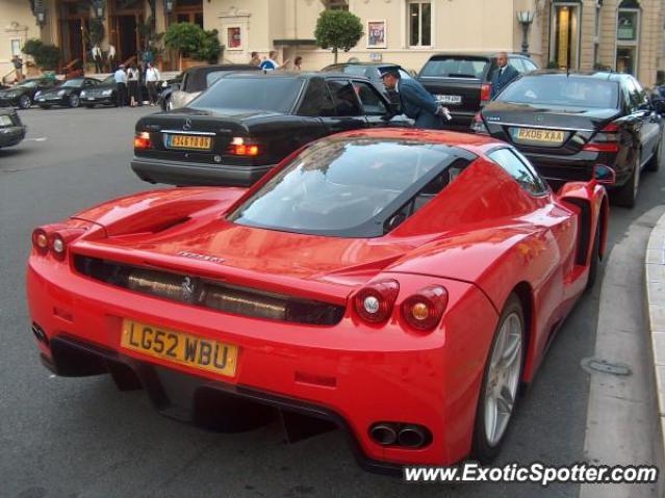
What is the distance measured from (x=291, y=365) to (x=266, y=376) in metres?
0.11

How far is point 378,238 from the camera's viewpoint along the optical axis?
329 centimetres

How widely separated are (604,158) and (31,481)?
652 centimetres

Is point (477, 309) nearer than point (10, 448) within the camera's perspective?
Yes

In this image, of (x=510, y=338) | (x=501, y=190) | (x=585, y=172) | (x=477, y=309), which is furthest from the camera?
(x=585, y=172)

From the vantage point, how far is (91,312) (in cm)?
308

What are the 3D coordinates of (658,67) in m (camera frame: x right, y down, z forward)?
(18.89, -10.56, 44.14)

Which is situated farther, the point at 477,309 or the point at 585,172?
the point at 585,172

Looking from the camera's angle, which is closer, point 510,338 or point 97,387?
point 510,338

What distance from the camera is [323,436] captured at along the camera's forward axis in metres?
3.47

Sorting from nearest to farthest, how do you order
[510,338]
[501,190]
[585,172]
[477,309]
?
[477,309] < [510,338] < [501,190] < [585,172]

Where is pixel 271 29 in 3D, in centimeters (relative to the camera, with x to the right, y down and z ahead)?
(-279, -997, 3460)

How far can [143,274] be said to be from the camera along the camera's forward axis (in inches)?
123

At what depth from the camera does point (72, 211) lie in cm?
875

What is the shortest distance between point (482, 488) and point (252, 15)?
34.0 m

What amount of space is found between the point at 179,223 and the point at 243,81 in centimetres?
554

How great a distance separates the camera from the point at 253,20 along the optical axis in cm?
3466

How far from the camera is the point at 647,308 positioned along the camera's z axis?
16.3 feet

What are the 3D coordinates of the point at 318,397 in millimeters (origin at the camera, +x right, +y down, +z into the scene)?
(-47, 516, 2643)

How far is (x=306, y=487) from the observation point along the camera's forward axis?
9.96ft

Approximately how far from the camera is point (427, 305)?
2611mm

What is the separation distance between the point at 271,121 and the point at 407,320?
5.88 m

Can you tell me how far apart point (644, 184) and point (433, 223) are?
27.8ft
